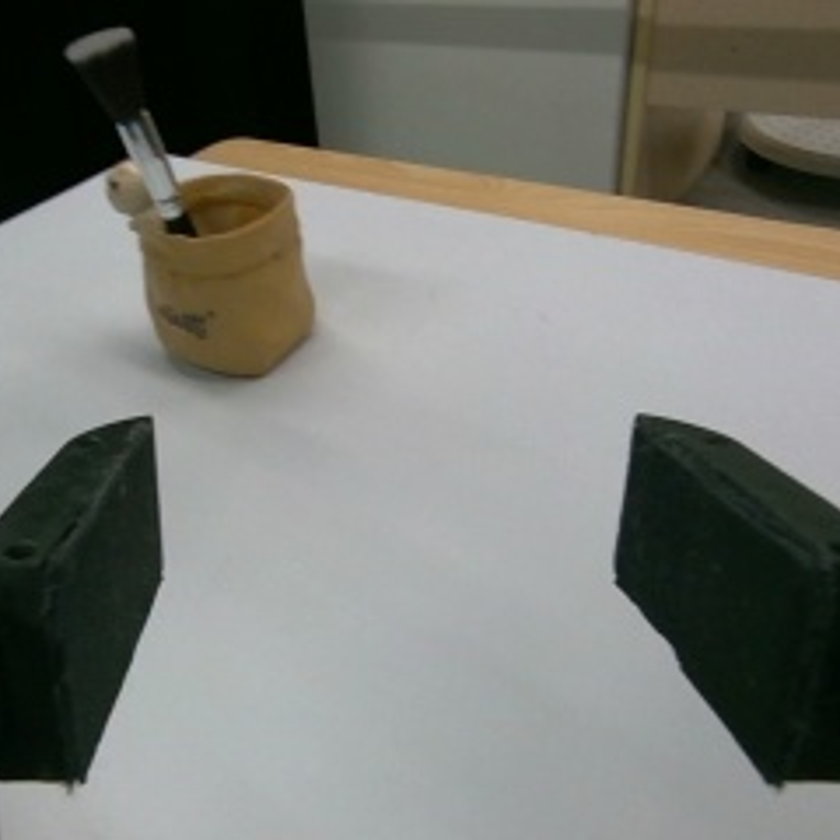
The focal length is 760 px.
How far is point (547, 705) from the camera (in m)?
0.224
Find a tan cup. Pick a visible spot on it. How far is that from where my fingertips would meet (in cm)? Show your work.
Where the fingertips would meet: pixel (383, 464), depth ≈ 11.2 cm
Tan cup: pixel (229, 299), depth ≈ 34.7 cm
Ahead = object depth − fingertip depth = 34.7 − 11.2 = 23.5 cm
Right of the fingertips ≈ -5.2 cm
Down from the fingertips ≈ -6.1 cm
Straight-line distance = √(ahead² + right² + down²) = √(23.5² + (-5.2)² + (-6.1)²) = 24.8 cm
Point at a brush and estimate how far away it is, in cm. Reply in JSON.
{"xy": [99, 54], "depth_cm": 28.7}
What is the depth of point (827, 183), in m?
1.688
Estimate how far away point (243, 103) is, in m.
1.503
